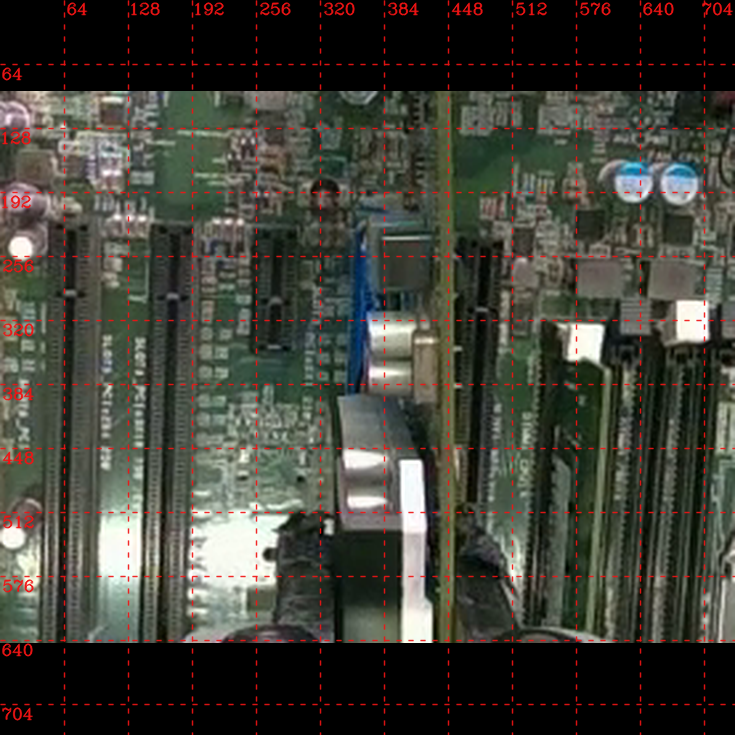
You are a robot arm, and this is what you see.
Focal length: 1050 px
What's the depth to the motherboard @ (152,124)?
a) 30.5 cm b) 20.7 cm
b
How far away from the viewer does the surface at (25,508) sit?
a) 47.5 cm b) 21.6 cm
b
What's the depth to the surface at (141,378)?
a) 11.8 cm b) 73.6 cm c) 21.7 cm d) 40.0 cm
c
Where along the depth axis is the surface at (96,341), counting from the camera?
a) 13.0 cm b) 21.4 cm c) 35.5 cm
b
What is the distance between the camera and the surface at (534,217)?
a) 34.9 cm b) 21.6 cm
b
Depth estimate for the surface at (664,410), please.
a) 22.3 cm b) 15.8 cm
a
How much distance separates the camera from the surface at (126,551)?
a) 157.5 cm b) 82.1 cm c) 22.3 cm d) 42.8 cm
c
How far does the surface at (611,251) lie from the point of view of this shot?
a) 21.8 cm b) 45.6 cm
a
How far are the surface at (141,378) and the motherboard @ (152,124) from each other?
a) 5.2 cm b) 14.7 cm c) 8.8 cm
a
